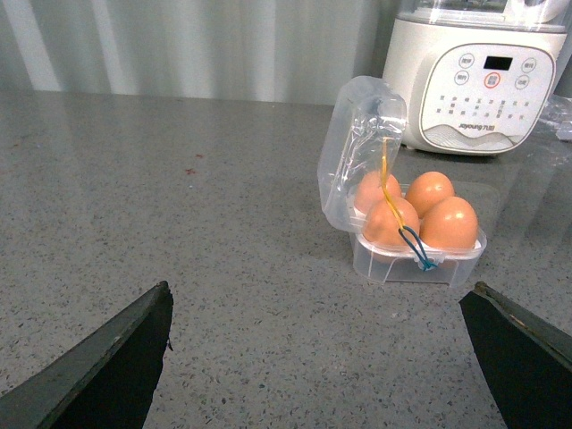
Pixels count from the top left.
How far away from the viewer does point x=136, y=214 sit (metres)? 0.344 metres or so.
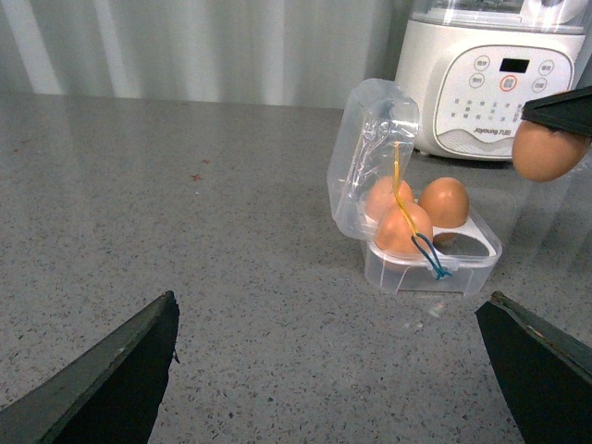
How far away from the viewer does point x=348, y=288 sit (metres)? 0.276 metres or so.
